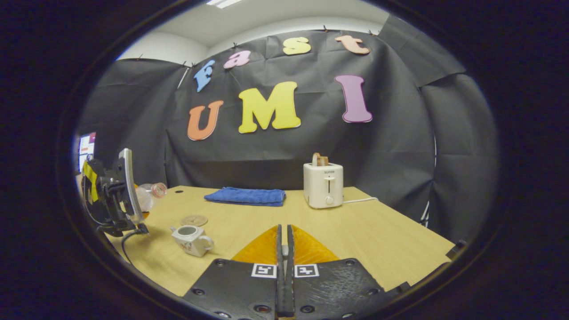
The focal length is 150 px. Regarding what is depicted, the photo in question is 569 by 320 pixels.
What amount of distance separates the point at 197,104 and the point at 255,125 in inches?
24.90

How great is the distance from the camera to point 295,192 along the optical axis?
2.301ft

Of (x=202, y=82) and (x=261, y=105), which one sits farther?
(x=202, y=82)

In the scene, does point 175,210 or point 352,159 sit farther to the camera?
point 352,159

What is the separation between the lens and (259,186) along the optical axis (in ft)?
2.510

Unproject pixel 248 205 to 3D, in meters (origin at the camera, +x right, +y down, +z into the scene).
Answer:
(-0.156, 0.193, 0.543)

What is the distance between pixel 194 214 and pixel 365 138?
824 millimetres

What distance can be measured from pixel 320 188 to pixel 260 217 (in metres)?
0.227

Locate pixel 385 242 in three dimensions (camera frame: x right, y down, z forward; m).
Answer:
(0.221, 0.198, 0.212)

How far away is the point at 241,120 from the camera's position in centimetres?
79.3

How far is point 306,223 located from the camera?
14.89 inches

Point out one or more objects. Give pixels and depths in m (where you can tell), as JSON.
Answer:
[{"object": "monitor", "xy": [86, 149]}, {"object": "teapot", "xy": [191, 240], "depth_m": 0.173}, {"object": "folded blue towel", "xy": [246, 196], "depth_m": 0.584}, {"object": "white toaster", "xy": [322, 184], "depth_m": 0.456}, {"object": "tilted bottle", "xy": [149, 195]}, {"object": "wooden table", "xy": [382, 240], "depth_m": 0.222}]

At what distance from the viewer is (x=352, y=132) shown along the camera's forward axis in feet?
2.017

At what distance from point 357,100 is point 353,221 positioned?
0.609 meters

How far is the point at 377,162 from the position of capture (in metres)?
0.597

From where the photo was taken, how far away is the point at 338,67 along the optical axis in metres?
0.610

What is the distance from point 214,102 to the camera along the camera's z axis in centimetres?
85.2
